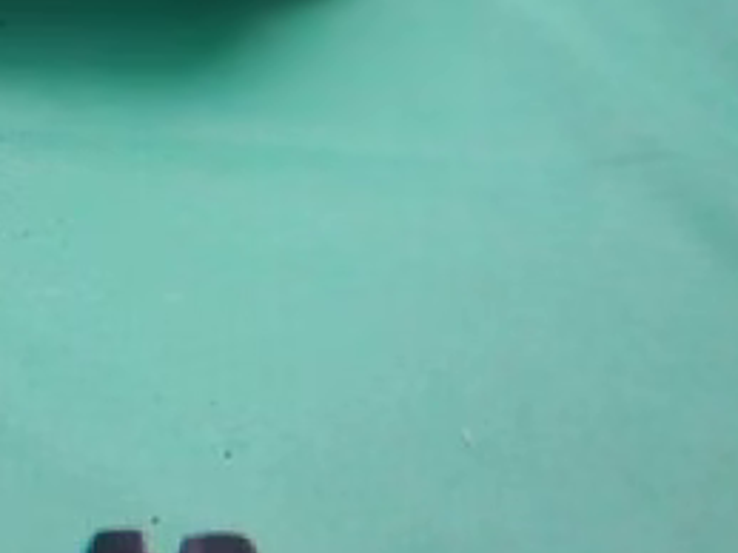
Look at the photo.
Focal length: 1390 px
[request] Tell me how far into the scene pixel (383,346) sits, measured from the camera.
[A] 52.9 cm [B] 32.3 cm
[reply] B
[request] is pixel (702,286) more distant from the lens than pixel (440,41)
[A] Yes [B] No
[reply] B
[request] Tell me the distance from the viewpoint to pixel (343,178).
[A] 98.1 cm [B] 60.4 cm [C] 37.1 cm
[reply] C
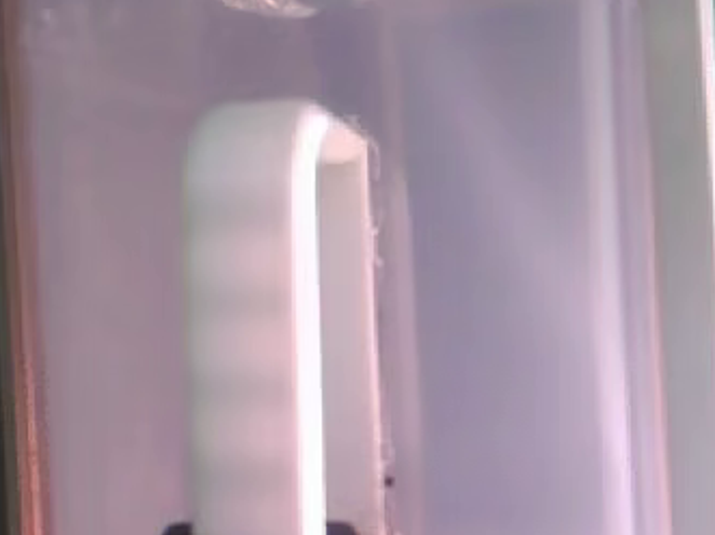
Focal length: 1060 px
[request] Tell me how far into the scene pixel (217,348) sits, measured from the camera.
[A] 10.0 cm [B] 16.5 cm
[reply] A
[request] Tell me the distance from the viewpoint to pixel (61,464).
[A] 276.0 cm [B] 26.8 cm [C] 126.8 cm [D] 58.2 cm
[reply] B
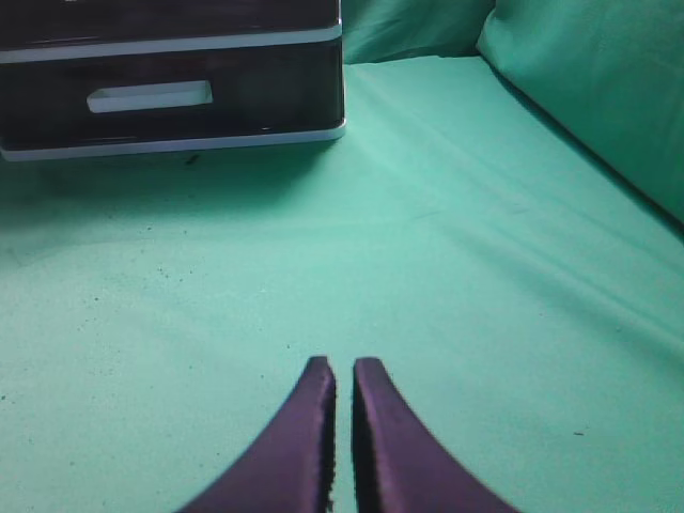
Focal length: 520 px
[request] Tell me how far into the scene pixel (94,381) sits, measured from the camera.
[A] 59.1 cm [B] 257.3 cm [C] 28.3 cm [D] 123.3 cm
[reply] C
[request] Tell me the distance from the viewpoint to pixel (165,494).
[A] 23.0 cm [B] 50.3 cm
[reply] A
